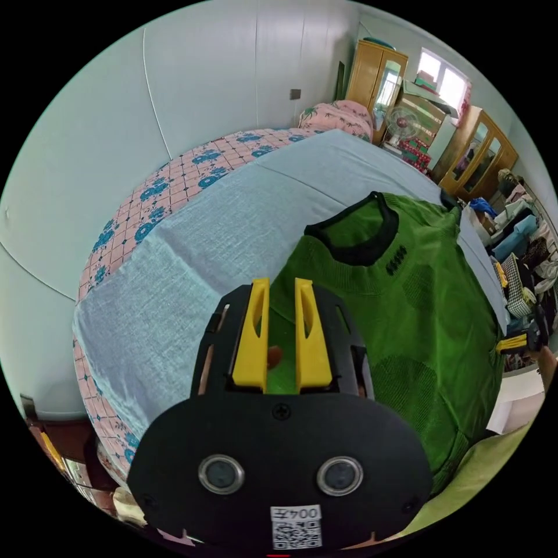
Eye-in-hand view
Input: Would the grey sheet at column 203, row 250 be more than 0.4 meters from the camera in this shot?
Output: No.
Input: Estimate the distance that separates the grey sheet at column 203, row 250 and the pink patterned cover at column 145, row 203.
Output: 0.243 meters.
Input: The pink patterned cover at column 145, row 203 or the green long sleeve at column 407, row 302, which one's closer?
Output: The green long sleeve.
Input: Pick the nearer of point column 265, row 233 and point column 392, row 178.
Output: Point column 265, row 233.
